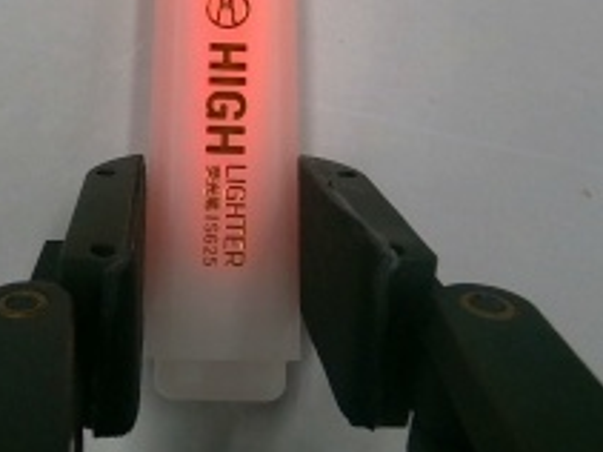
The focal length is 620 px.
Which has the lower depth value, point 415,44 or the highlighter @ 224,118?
Between point 415,44 and the highlighter @ 224,118, the one that comes first in depth is the highlighter @ 224,118.

